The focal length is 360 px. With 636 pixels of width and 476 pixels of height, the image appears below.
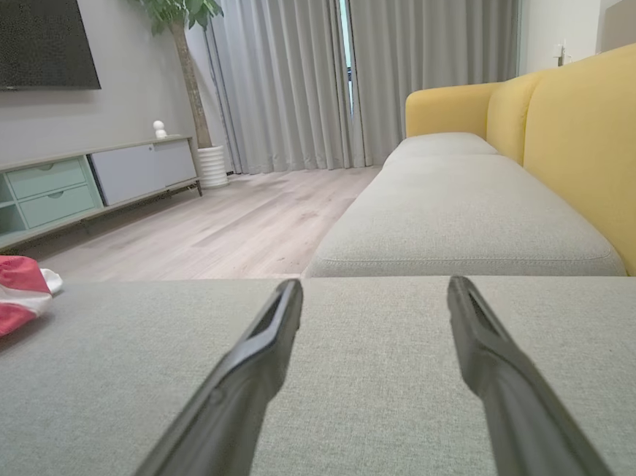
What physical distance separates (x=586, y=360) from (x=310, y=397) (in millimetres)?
219

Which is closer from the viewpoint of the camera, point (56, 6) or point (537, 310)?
point (537, 310)

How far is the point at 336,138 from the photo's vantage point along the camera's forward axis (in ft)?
12.28

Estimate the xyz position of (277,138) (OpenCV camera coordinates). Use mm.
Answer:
(-415, -1039, 3953)

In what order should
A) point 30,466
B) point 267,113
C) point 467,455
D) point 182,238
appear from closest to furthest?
point 467,455
point 30,466
point 182,238
point 267,113

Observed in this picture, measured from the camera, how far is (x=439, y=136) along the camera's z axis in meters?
2.29

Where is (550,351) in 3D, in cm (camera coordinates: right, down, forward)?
(19.2, 9.4, 26.9)

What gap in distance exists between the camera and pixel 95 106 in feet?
8.98

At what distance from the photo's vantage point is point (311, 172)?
3.74 meters

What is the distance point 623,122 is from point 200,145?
3299mm

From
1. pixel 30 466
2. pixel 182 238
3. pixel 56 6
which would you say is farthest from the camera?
pixel 56 6

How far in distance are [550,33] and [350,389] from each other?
2571 mm

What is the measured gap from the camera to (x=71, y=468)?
0.25 metres

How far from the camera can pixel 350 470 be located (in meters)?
0.21

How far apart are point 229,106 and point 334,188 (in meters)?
1.80

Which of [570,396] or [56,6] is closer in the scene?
[570,396]

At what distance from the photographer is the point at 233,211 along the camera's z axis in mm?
2571

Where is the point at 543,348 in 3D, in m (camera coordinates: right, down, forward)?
(0.189, 0.092, 0.274)

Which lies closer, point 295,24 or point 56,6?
point 56,6

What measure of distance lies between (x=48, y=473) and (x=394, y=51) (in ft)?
12.18

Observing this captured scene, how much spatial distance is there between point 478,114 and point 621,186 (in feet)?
6.93

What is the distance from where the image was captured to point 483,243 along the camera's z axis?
1.929 feet

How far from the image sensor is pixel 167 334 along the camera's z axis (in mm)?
393
